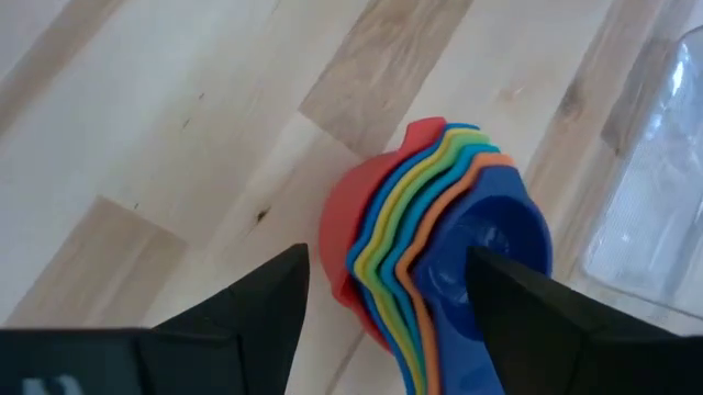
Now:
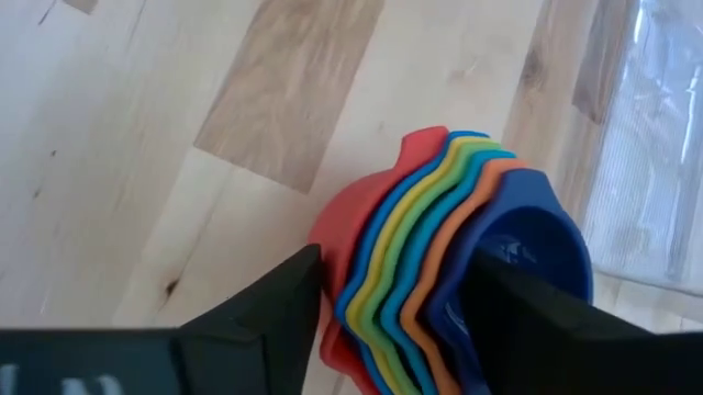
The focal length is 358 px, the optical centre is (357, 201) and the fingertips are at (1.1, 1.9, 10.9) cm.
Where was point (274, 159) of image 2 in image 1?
[353, 133]
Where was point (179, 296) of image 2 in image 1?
[265, 224]
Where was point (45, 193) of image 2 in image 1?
[190, 125]
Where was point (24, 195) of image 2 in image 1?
[175, 125]
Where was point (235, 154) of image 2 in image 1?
[326, 122]
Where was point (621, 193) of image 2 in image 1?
[630, 224]
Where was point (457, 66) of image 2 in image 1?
[507, 87]
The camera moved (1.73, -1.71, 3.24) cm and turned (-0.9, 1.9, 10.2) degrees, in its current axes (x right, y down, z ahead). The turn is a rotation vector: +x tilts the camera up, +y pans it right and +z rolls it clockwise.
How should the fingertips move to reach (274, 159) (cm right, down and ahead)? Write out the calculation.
Same point in image 1: (353, 133)
Lens distortion: small
With the camera's turn undone = (353, 133) rotated by (0.9, -1.9, -10.2) degrees = (329, 130)
Disparity in x = 329 - 274 = 55 px
Pixels from centre = 329 - 357 = -28 px
Depth = (focal length * move right - pixels from centre * move ahead) / disparity = (358 * 1.73 - (-28) * 3.24) / 55 = (619.34 - (-90.72)) / 55 = 710.06 / 55 = 12.9 cm
Right of the camera = (x - centre x) * depth / focal length = (274 - 357) * 12.9 / 358 = -3.0 cm
Down from the camera = (y - centre y) * depth / focal length = (159 - 201) * 12.9 / 358 = -1.5 cm
From the fingertips = (right, down, depth) - fingertips = (-3.0, -1.5, 12.9) - (1.1, 1.9, 10.9) = (-4.1, -3.4, 2.0) cm
Would the fingertips close on that exact spot? no
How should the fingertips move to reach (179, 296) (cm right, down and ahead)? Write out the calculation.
Same point in image 1: (265, 224)
Lens distortion: small
With the camera's turn undone = (265, 224) rotated by (0.9, -1.9, -10.2) degrees = (258, 236)
Disparity in x = 258 - 179 = 79 px
Pixels from centre = 258 - 357 = -99 px
Depth = (focal length * move right - pixels from centre * move ahead) / disparity = (358 * 1.73 - (-99) * 3.24) / 79 = (619.34 - (-320.76)) / 79 = 940.1 / 79 = 11.9 cm
Right of the camera = (x - centre x) * depth / focal length = (179 - 357) * 11.9 / 358 = -5.9 cm
Down from the camera = (y - centre y) * depth / focal length = (296 - 201) * 11.9 / 358 = 3.2 cm
From the fingertips = (right, down, depth) - fingertips = (-5.9, 3.2, 11.9) - (1.1, 1.9, 10.9) = (-7.0, 1.3, 1.0) cm
Would the fingertips close on that exact spot? no
